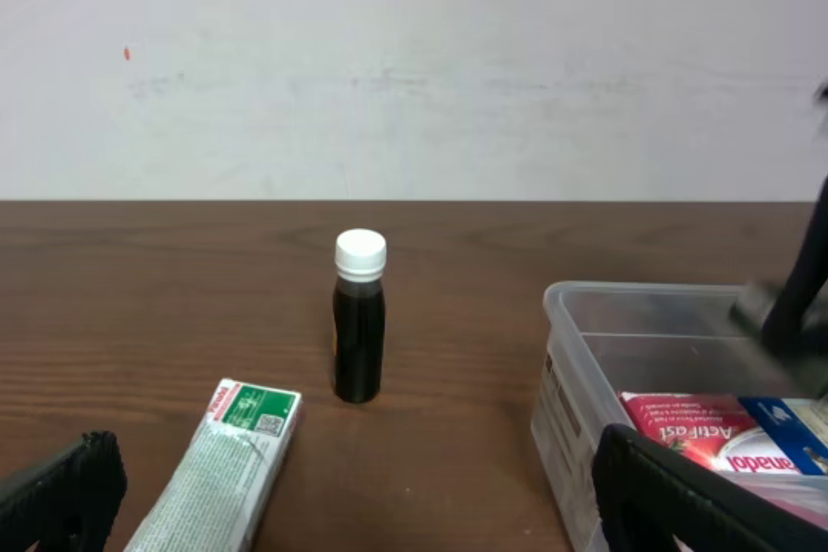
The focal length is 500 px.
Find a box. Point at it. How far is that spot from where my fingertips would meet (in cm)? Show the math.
Where the fingertips would meet: pixel (345, 454), depth ≈ 9.5 cm
Box: pixel (206, 514), depth ≈ 23.1 cm
Ahead = object depth − fingertip depth = 23.1 − 9.5 = 13.6 cm
Right of the fingertips ≈ -6.6 cm
Down from the fingertips ≈ 7.6 cm
Straight-line distance = √(ahead² + right² + down²) = √(13.6² + (-6.6)² + 7.6²) = 16.9 cm
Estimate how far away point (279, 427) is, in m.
0.279
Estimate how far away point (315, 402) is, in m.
0.337
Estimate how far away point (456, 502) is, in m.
0.276
